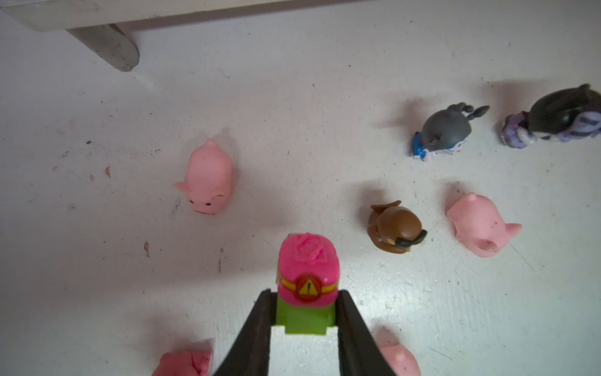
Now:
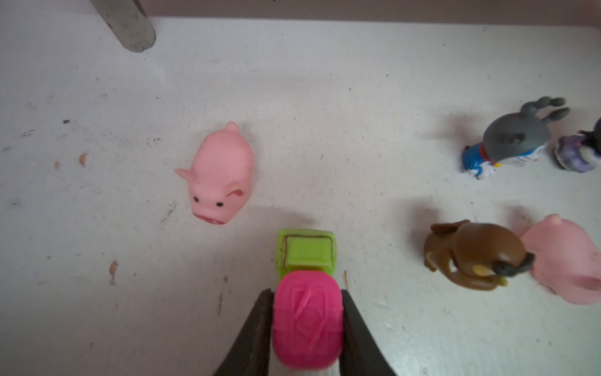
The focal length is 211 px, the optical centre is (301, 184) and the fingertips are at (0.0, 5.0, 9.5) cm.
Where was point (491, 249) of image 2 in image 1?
[397, 229]
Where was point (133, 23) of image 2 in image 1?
[118, 51]
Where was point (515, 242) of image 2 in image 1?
[415, 223]
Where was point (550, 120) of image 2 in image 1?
[474, 117]
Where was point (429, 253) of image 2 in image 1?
[369, 225]
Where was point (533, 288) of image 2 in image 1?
[453, 246]
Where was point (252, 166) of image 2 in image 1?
[231, 169]
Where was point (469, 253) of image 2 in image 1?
[385, 230]
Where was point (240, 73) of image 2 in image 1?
[215, 81]
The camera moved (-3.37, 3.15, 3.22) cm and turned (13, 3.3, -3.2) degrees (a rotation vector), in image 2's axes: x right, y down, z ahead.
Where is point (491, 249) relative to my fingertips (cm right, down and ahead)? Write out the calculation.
Same point in image 1: (397, 229)
Lens distortion: small
Without the rotation = (397, 229) rotated by (-13, -3.3, 3.2) degrees = (386, 286)
Parallax in x = 386 - 491 = -105 px
Pixels from centre = 386 - 301 = 85 px
Depth = (focal length × move right - pixels from centre × move ahead) / parallax = (211 × (-3.37) - 85 × 3.22) / (-105) = (-711.07 - 273.7) / (-105) = -984.77 / (-105) = 9.4 cm
Right of the camera ≈ 8.5 cm
Down from the camera ≈ 2.7 cm
From the fingertips = (right, down, depth) - fingertips = (8.5, 2.7, 9.4) - (0.0, 5.0, 9.5) = (8.5, -2.3, -0.1) cm
Between the fingers? no
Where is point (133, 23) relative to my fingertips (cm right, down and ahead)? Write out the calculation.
Same point in image 1: (118, 51)
Lens distortion: small
Without the rotation = (118, 51) rotated by (-13, -3.3, 3.2) degrees = (124, 97)
Parallax in y = 97 - 23 = 74 px
Pixels from centre = 97 - 184 = -87 px
Depth = (focal length × move down - pixels from centre × move ahead) / parallax = (211 × 3.15 - (-87) × 3.22) / 74 = (664.65 - (-280.14)) / 74 = 944.79 / 74 = 12.8 cm
Right of the camera ≈ -10.3 cm
Down from the camera ≈ -9.2 cm
From the fingertips = (right, down, depth) - fingertips = (-10.3, -9.2, 12.8) - (0.0, 5.0, 9.5) = (-10.3, -14.2, 3.3) cm
Between the fingers? no
